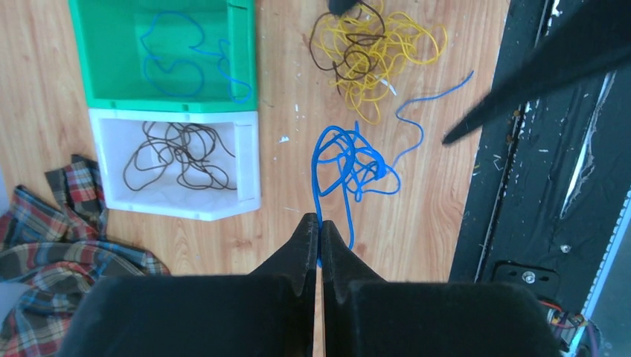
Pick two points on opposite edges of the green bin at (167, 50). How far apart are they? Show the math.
True span ~ 18.5 cm
Opposite edges: (79, 56), (255, 56)
Span in the image = 255 - 79 = 176 px
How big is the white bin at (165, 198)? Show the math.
True span ~ 18.6 cm
Opposite edges: (99, 163), (259, 166)
Span in the image = sqrt((259 - 99)**2 + (166 - 163)**2) = 160 px
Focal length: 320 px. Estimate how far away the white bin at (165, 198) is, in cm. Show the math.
Distance from the camera = focal length * true span / span in the image = 320 * 18.6 / 160 = 37.2 cm
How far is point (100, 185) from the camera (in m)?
0.477
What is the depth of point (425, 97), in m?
0.353
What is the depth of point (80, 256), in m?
0.475
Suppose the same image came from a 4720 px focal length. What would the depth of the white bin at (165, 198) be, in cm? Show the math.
Distance from the camera = focal length * true span / span in the image = 4720 * 18.6 / 160 = 548.7 cm
